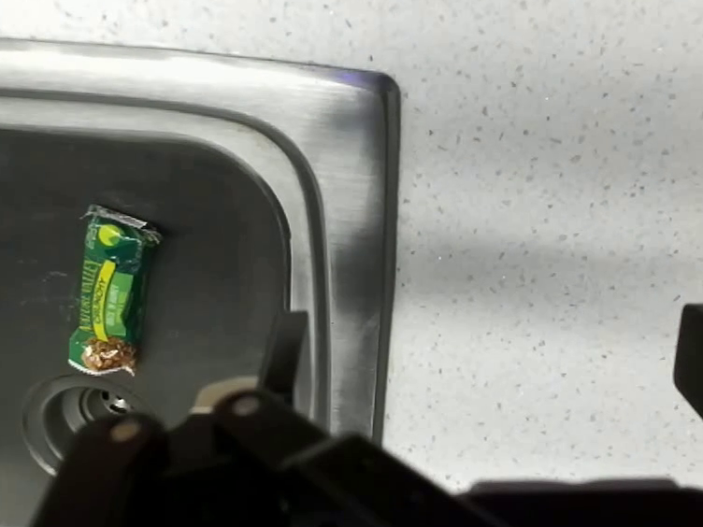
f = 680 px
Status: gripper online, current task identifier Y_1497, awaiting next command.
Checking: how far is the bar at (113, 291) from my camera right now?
Roughly 0.46 meters from the viewpoint.
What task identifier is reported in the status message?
Y_1497
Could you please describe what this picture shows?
The picture shows a green Nature Valley snack bar lying in a metal sink near the drain, beside a pale speckled countertop, with dark gripper parts at the edges of the view.
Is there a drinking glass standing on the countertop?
No, there is not.
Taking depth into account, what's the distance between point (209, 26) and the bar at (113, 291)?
It's about 0.24 meters.
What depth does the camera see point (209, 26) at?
Around 0.28 meters.
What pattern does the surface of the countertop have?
Small scattered speckles
